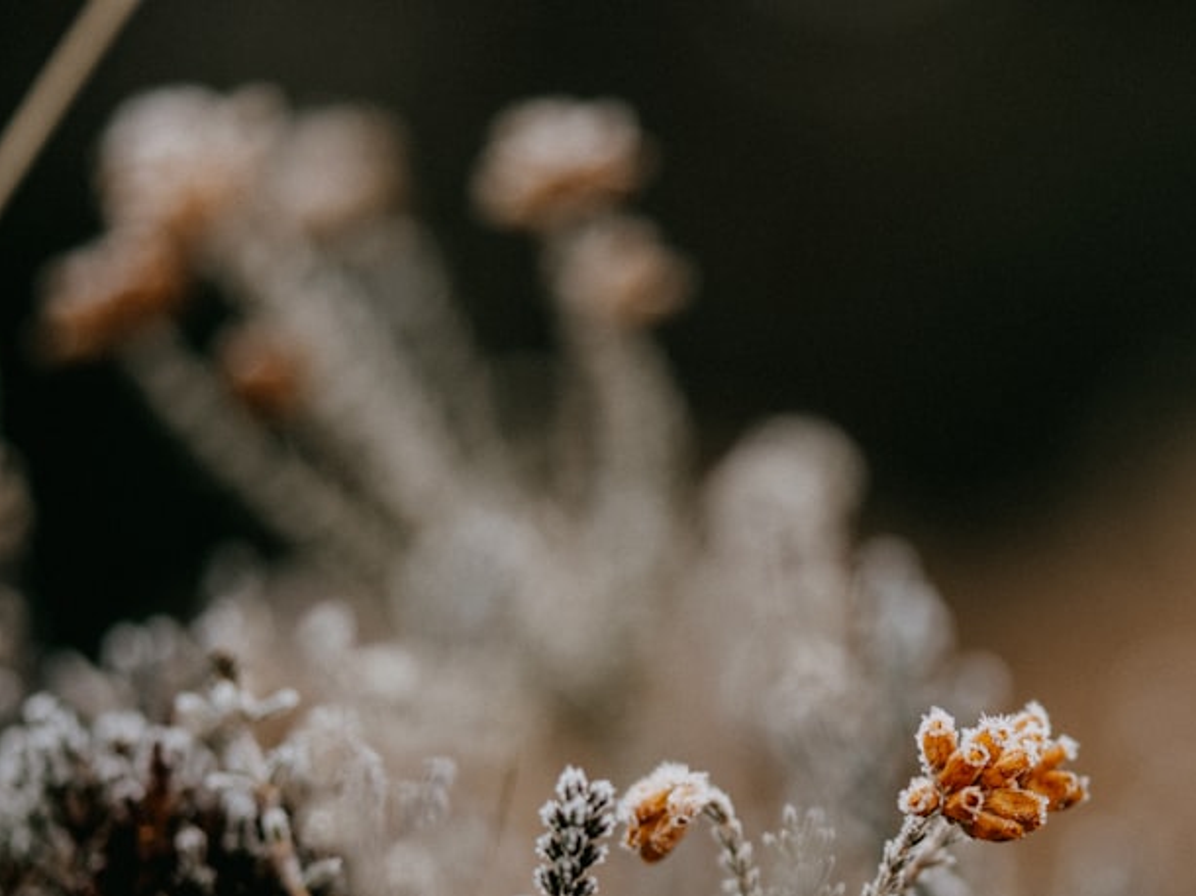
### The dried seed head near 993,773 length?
16 millimeters.

